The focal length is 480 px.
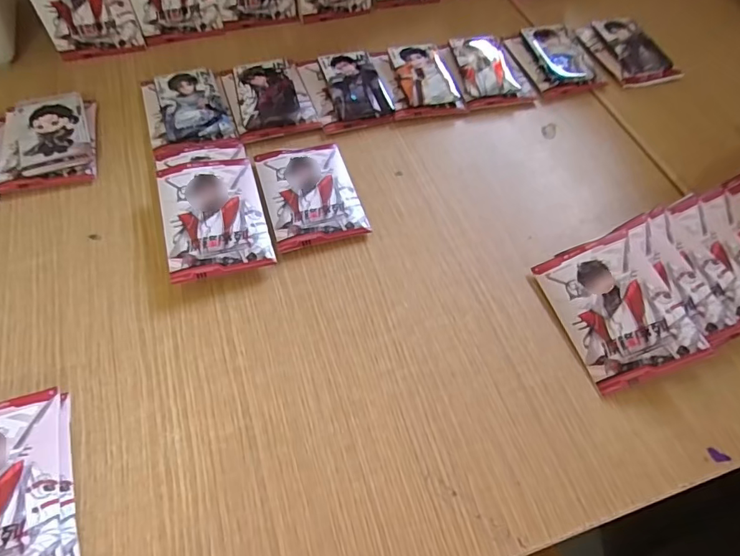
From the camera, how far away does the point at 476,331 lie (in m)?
0.336

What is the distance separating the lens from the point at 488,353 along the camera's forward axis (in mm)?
327

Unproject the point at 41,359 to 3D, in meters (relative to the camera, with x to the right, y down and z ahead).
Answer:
(-0.216, 0.053, 0.314)

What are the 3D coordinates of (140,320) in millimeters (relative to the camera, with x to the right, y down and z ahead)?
(-159, 29, 332)

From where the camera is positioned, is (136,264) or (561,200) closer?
(136,264)

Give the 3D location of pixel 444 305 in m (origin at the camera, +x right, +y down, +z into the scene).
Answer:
(0.054, 0.020, 0.346)

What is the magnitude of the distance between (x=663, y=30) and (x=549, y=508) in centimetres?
60.3

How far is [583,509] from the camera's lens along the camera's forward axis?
27.8 cm

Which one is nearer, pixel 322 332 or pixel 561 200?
pixel 322 332

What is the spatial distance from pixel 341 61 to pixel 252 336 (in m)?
0.293

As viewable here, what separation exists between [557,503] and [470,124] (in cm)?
32.9

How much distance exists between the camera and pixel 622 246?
341 mm

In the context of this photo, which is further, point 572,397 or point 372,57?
point 372,57

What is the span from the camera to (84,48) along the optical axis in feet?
1.564

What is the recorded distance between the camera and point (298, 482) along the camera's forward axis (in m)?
0.279

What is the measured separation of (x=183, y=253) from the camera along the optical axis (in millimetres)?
342

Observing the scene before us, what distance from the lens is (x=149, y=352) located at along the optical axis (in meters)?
0.319

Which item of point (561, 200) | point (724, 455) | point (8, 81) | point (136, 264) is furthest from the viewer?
point (8, 81)

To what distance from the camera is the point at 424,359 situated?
323 millimetres

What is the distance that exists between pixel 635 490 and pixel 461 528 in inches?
4.26

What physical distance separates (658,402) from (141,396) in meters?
0.334

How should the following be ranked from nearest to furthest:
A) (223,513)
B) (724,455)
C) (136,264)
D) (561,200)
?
1. (223,513)
2. (724,455)
3. (136,264)
4. (561,200)

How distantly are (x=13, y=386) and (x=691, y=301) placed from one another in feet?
1.462
